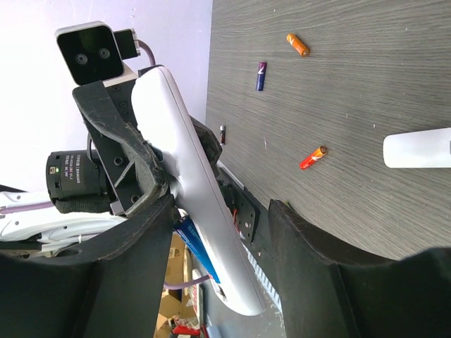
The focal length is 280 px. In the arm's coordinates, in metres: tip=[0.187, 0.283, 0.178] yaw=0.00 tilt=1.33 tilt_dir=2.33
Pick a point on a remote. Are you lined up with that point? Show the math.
Remote: at (190, 176)
Where the gripper would land, going straight down: (426, 188)
Gap right in the picture ≈ 0.012 m, ignoring height (the point only appears left of the landing spot because of the viewpoint)
Gap up in the picture ≈ 0.016 m
Picture right, in the arm's axes = (cos(yaw), sin(yaw)) = (cos(0.00), sin(0.00)) = (1.000, 0.000)
Picture up, in the arm's axes = (-sin(yaw), cos(yaw)) = (0.000, 1.000)
Move = gap right × picture right + gap up × picture up = 0.012 × (1.000, 0.000) + 0.016 × (0.000, 1.000) = (0.012, 0.016) m
Target = tip + move = (0.187, 0.283) + (0.012, 0.016) = (0.199, 0.299) m
Length of the move = √(0.012² + 0.016²) = 0.02000 m
Lined up (within 0.02 m)? 0.02000 ≥ 0.02, so no
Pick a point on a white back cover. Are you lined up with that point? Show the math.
White back cover: at (417, 148)
Where the gripper would land, going straight down: (426, 188)
Gap right in the picture ≈ -0.005 m
Gap up in the picture ≈ 0.030 m
Picture right, in the arm's axes = (cos(yaw), sin(yaw)) = (cos(0.00), sin(0.00)) = (1.000, 0.000)
Picture up, in the arm's axes = (-sin(yaw), cos(yaw)) = (0.000, 1.000)
Move = gap right × picture right + gap up × picture up = -0.005 × (1.000, 0.000) + 0.030 × (0.000, 1.000) = (-0.005, 0.030) m
Target = tip + move = (0.187, 0.283) + (-0.005, 0.030) = (0.182, 0.313) m
Length of the move = √((-0.005)² + 0.030²) = 0.030 m
Lined up (within 0.02 m)? 0.030 ≥ 0.02, so no
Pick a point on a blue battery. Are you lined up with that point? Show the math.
Blue battery: at (201, 250)
Where the gripper would land, going straight down: (426, 188)
Gap right in the picture ≈ 0.002 m
Gap up in the picture ≈ -0.024 m
Picture right, in the arm's axes = (cos(yaw), sin(yaw)) = (cos(0.00), sin(0.00)) = (1.000, 0.000)
Picture up, in the arm's axes = (-sin(yaw), cos(yaw)) = (0.000, 1.000)
Move = gap right × picture right + gap up × picture up = 0.002 × (1.000, 0.000) + (-0.024) × (0.000, 1.000) = (0.002, -0.024) m
Target = tip + move = (0.187, 0.283) + (0.002, -0.024) = (0.189, 0.259) m
Length of the move = √(0.002² + (-0.024)²) = 0.024 m
Lined up (within 0.02 m)? 0.024 ≥ 0.02, so no
